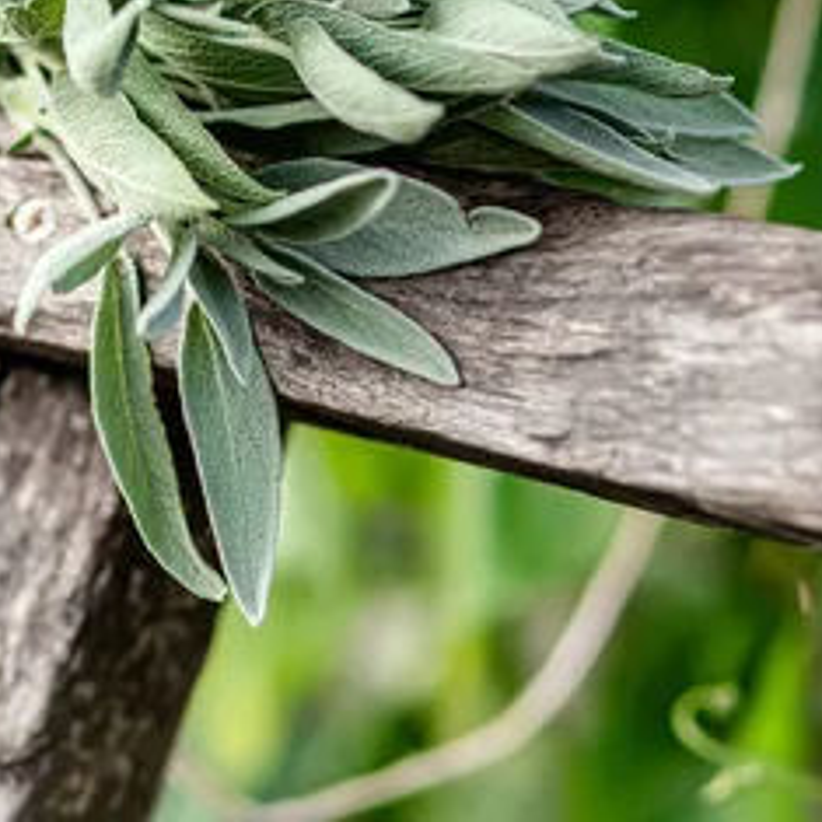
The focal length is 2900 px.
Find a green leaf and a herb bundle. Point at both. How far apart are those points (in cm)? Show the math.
Green leaf: pixel (141, 435), depth ≈ 55.6 cm
Herb bundle: pixel (281, 64), depth ≈ 55.4 cm
Difference in the image plane ≈ 7.6 cm
Depth difference = 55.6 − 55.4 = 0.2 cm
Total distance = √(difference in the image plane² + depth difference²) = √(7.6² + 0.2²) = 7.6 cm
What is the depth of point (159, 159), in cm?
53.5
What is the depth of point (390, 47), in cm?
52.8
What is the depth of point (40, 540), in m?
0.623
